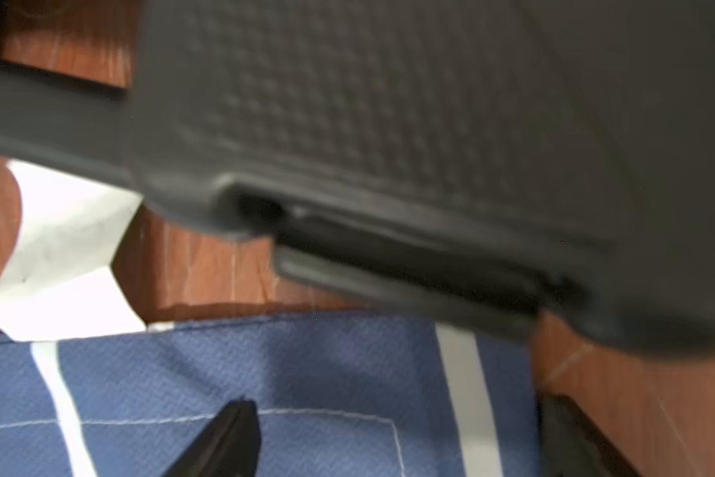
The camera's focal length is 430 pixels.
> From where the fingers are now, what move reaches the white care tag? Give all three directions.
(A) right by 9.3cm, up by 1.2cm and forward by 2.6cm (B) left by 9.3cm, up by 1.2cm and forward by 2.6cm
B
